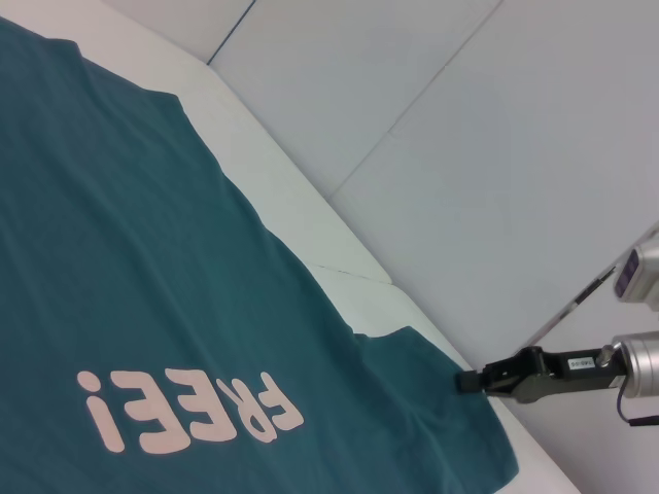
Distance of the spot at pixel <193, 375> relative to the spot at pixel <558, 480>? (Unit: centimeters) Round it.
55
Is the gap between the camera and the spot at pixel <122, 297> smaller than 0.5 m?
Yes.
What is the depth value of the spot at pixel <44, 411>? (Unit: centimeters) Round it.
29
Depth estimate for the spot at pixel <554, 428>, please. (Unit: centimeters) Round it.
82
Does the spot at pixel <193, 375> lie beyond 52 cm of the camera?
No.
